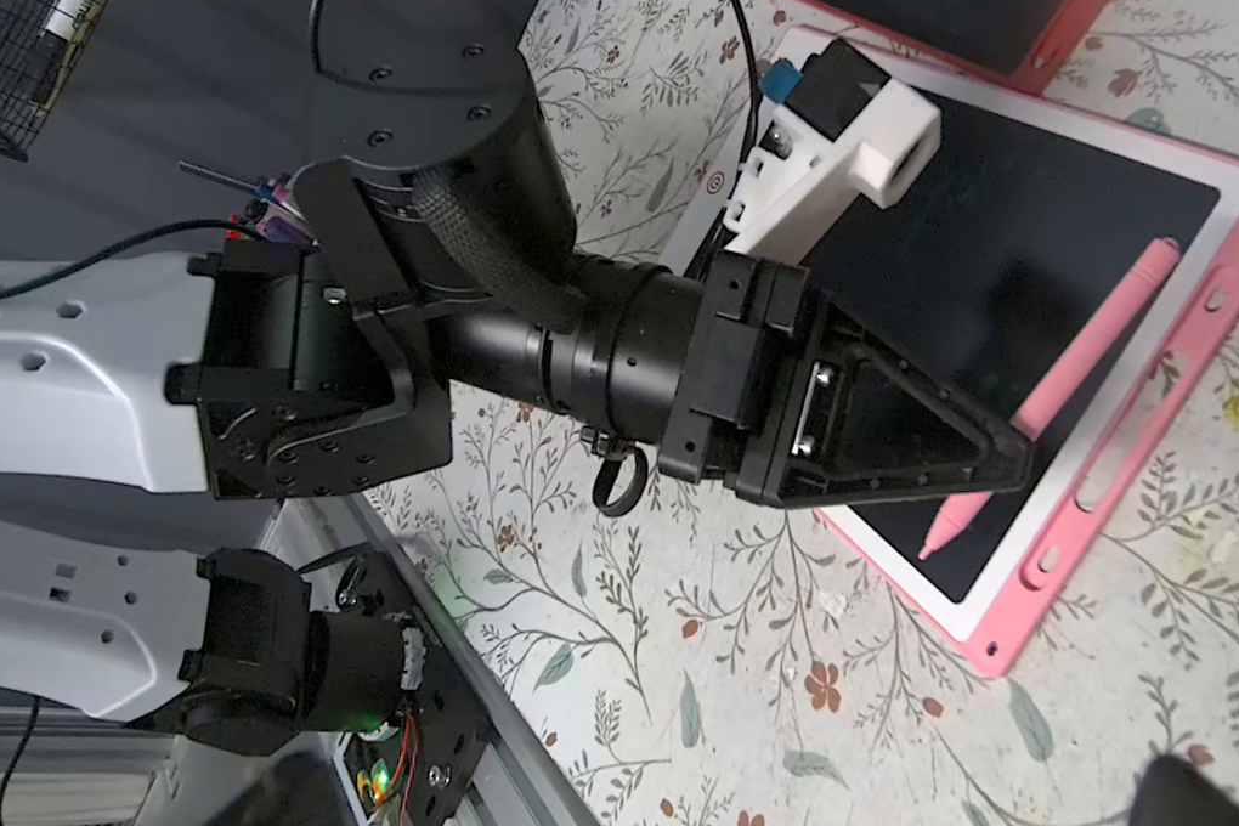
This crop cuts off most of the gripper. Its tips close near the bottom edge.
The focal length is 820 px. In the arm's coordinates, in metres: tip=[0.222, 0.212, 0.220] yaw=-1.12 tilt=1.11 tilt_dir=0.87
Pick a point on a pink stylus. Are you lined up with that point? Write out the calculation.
Pink stylus: pixel (1078, 366)
Going straight down, the gripper lands at: (1197, 810)
Gap right in the picture ≈ -0.002 m
Gap up in the picture ≈ 0.123 m
Picture right, in the arm's axes = (cos(yaw), sin(yaw)) = (cos(-1.12), sin(-1.12)) = (0.436, -0.900)
Picture up, in the arm's axes = (-sin(yaw), cos(yaw)) = (0.900, 0.436)
Move = gap right * picture right + gap up * picture up = -0.002 * (0.436, -0.900) + 0.123 * (0.900, 0.436) = (0.110, 0.055) m
Goal = tip + move = (0.222, 0.212) + (0.110, 0.055) = (0.332, 0.267) m
Distance to move = sqrt(0.110^2 + 0.055^2) = 0.123 m
Lined up (within 0.02 m)? 0.123 >= 0.02, so no
